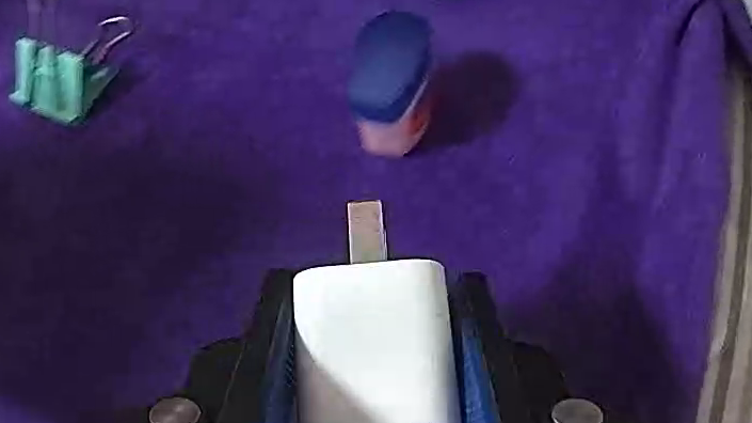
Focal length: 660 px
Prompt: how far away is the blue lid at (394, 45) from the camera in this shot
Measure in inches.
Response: approx. 7 inches

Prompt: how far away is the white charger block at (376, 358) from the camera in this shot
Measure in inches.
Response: approx. 4 inches

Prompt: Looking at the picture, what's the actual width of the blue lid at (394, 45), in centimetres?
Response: approx. 2 centimetres

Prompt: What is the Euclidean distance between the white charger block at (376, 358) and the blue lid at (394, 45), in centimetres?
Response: approx. 11 centimetres

